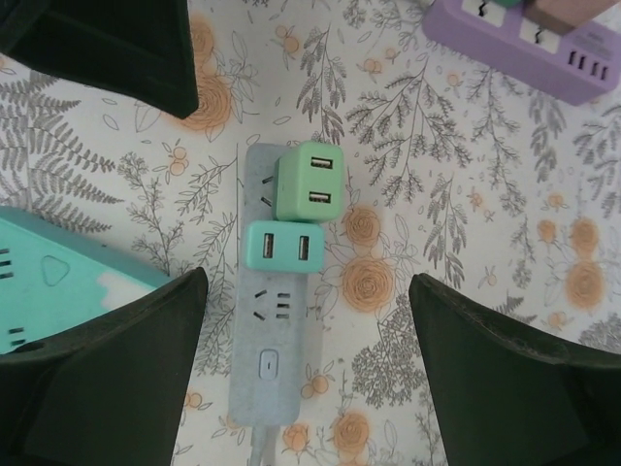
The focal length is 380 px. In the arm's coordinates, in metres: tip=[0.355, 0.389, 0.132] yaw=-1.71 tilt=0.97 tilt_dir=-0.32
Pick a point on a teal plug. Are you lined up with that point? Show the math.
Teal plug: at (278, 247)
Spot straight below the gripper: (287, 276)
Error right in the image ≈ -0.005 m
Error up in the image ≈ 0.014 m
Image right, in the arm's axes = (cos(yaw), sin(yaw)) = (cos(-1.71), sin(-1.71)) = (-0.139, -0.990)
Image up, in the arm's axes = (-sin(yaw), cos(yaw)) = (0.990, -0.139)
Move = error right * image right + error up * image up = -0.005 * (-0.139, -0.990) + 0.014 * (0.990, -0.139) = (0.015, 0.003) m
Target = tip + move = (0.355, 0.389) + (0.015, 0.003) = (0.370, 0.392) m
Distance to move = sqrt(0.015^2 + 0.003^2) = 0.015 m
Lined up (within 0.02 m)? 0.015 < 0.02, so yes
